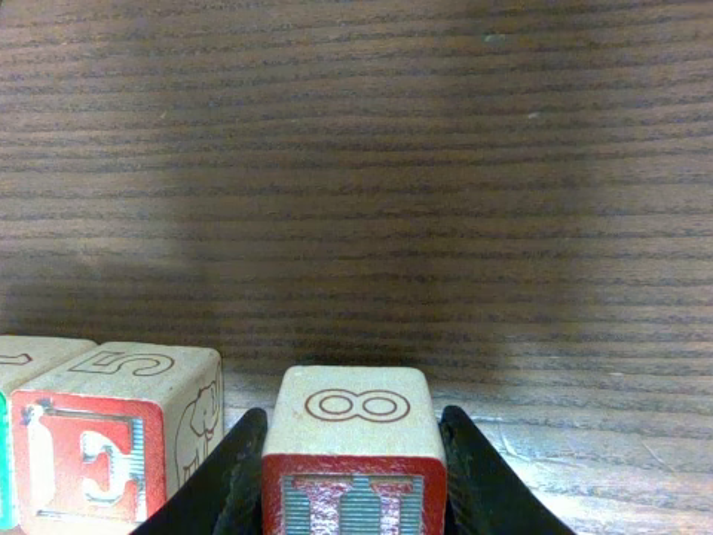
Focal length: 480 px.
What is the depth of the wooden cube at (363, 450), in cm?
7.5
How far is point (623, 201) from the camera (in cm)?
9.9
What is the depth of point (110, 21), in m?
0.105
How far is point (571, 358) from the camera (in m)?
0.105
